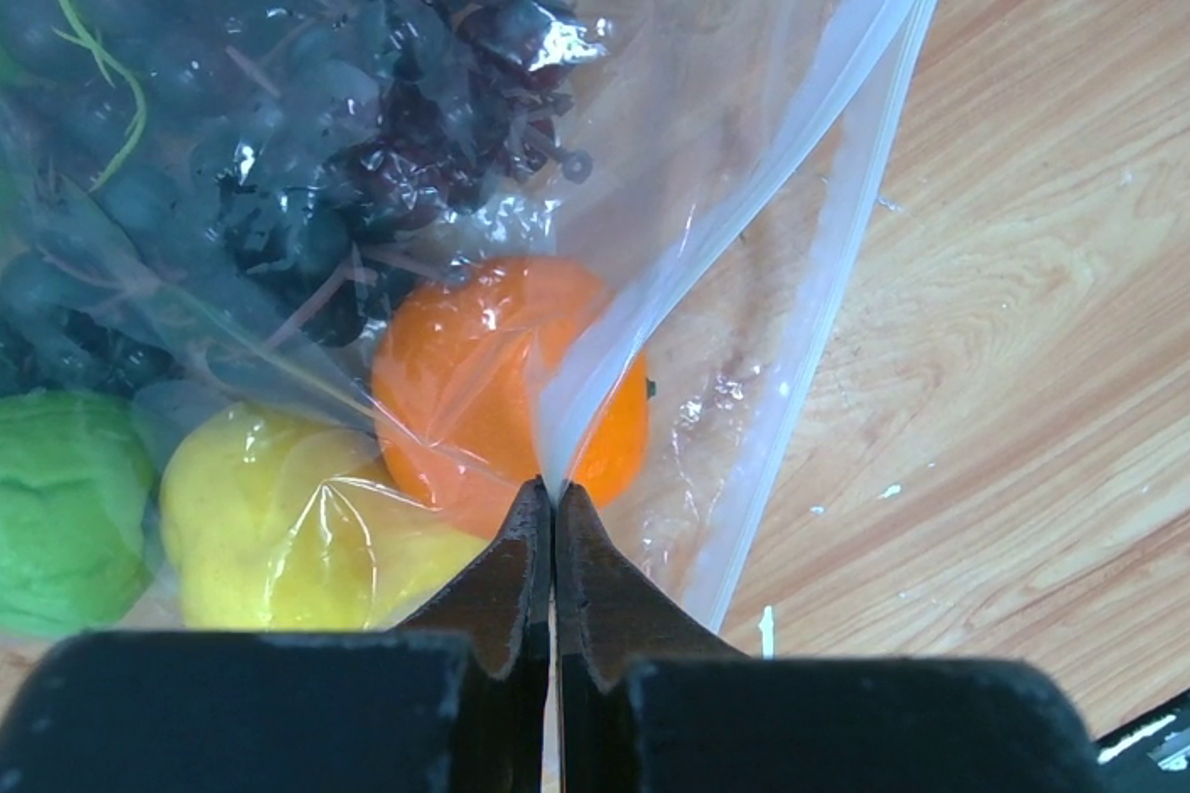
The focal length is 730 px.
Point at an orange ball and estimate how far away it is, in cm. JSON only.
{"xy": [476, 341], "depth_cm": 16.0}
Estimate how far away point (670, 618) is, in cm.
8.1
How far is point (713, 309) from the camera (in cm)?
23.0
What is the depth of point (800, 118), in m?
0.215
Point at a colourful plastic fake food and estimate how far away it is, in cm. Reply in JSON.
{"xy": [9, 505], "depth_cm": 17.1}
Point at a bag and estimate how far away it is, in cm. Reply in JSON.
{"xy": [272, 252], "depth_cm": 16.5}
